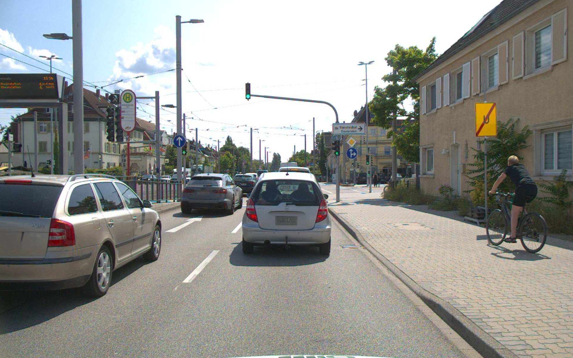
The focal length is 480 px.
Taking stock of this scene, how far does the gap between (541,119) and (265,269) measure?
10.2 m

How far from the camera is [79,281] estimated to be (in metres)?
5.44

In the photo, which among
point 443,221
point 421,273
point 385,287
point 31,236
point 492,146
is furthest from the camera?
point 492,146

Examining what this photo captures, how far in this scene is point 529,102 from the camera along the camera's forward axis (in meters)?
14.6

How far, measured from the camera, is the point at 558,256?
8.27 meters

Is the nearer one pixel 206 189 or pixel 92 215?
pixel 92 215

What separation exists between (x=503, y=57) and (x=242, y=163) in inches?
2324

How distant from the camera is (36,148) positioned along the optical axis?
209 feet

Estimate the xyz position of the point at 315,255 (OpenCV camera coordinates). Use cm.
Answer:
(56, 140, 924)

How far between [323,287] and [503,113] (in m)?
12.2

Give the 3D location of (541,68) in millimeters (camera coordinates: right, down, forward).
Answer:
(7547, -3135, 14253)

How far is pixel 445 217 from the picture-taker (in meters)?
14.8

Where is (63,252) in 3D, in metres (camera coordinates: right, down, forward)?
(-2.32, 0.73, 5.06)

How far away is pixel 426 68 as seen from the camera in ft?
81.6

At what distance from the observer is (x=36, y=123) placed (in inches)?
2514

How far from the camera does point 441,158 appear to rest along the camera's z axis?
22.0 m

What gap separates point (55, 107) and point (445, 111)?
52.2 ft

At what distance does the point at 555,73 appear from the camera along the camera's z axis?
13252 millimetres

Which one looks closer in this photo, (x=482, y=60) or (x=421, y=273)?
(x=421, y=273)

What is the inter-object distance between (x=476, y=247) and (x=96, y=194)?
286 inches

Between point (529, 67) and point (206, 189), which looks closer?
point (529, 67)

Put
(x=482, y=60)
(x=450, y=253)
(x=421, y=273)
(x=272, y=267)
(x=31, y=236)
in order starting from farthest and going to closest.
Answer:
(x=482, y=60) > (x=450, y=253) > (x=272, y=267) > (x=421, y=273) > (x=31, y=236)

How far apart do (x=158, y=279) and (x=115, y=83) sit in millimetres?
19317
